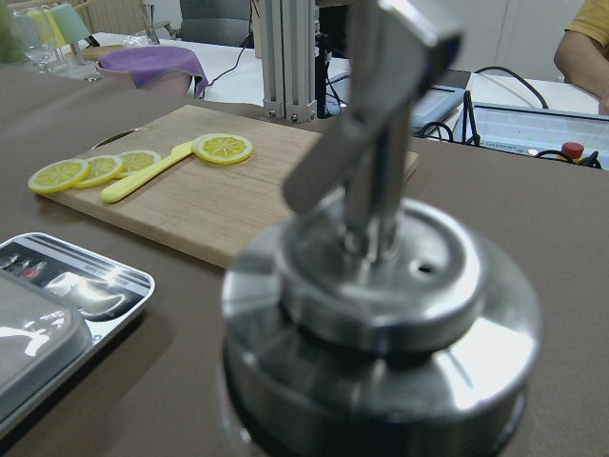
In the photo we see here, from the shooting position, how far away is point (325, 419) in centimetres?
11.5

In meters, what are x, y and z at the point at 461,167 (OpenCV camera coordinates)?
(0.170, -0.065, 0.479)

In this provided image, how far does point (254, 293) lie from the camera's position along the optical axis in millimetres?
139

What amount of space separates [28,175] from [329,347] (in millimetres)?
478

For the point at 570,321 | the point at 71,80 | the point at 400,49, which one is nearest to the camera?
the point at 400,49

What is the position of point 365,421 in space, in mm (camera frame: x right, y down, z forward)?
(15, 50, 113)

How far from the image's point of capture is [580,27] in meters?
1.078

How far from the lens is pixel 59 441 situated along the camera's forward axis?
0.234m

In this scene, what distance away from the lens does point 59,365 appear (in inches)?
9.55

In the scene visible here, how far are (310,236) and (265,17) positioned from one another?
466mm

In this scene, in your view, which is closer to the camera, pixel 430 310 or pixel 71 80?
pixel 430 310

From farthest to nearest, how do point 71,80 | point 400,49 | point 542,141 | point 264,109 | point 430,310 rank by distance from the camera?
point 71,80 > point 542,141 > point 264,109 > point 430,310 > point 400,49

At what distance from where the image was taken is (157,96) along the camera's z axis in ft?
2.247

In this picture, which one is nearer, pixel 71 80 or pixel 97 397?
pixel 97 397

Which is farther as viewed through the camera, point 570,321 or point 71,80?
point 71,80

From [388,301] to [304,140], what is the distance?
40.5 centimetres

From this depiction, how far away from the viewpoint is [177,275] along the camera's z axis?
1.119 feet

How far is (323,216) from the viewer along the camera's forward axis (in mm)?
145

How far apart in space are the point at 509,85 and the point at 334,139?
1050 millimetres

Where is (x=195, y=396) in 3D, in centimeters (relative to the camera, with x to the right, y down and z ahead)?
(-6.4, 9.8, 25.5)

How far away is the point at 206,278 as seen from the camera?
0.338 metres

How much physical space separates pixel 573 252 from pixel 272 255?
312mm

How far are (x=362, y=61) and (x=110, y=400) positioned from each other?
240mm
